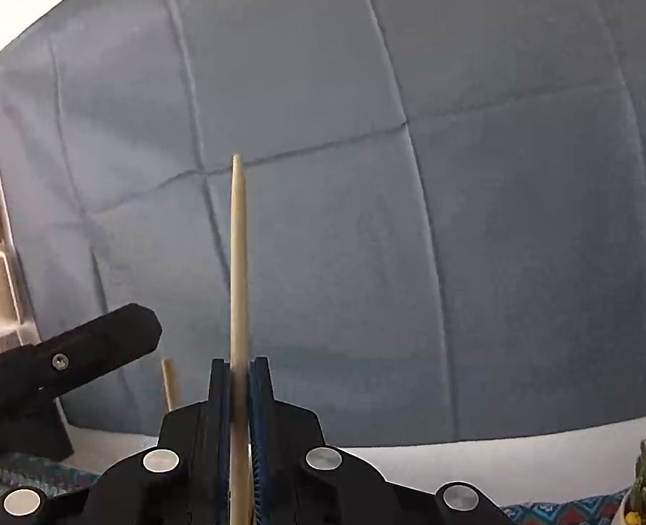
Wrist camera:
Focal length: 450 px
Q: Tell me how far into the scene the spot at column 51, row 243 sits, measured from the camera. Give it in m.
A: ~0.533 m.
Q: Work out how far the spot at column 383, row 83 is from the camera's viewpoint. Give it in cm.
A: ~36.7 cm.
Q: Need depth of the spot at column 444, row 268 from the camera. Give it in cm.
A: ~38.2 cm.
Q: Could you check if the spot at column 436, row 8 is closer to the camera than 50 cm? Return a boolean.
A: True
